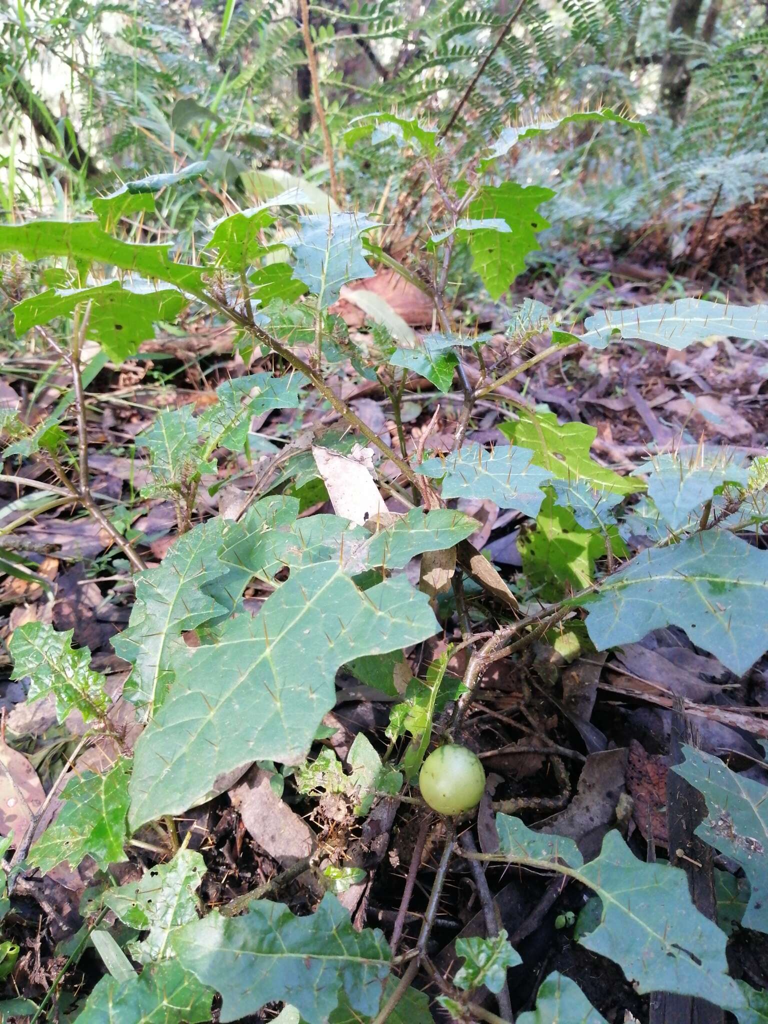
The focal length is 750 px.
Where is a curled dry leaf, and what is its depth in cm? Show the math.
Position in the image: (350, 483)
Endpoints: (315, 444), (372, 518)
Apparent size = √((372 - 315)² + (518 - 444)²) = 93 px
Actual size ≈ 4.0 cm
Distance from the camera = focal length × actual size / apparent size = 750 × 4.0 / 93 = 32.3 cm
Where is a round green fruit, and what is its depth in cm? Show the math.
Position in the image: (452, 779)
Endpoints: (450, 814), (454, 745)
Apparent size = √((454 - 450)² + (814 - 745)²) = 69 px
Actual size ≈ 2.3 cm
Distance from the camera = focal length × actual size / apparent size = 750 × 2.3 / 69 = 25.0 cm
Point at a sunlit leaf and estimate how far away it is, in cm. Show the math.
Position in the image: (266, 683)
Endpoints: (131, 792), (401, 577)
Apparent size = √((401 - 131)² + (792 - 577)²) = 345 px
Actual size ≈ 10.8 cm
Distance from the camera = focal length × actual size / apparent size = 750 × 10.8 / 345 = 23.5 cm
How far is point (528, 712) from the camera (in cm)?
33.0
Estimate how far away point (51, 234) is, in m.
0.252
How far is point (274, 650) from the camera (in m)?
0.242
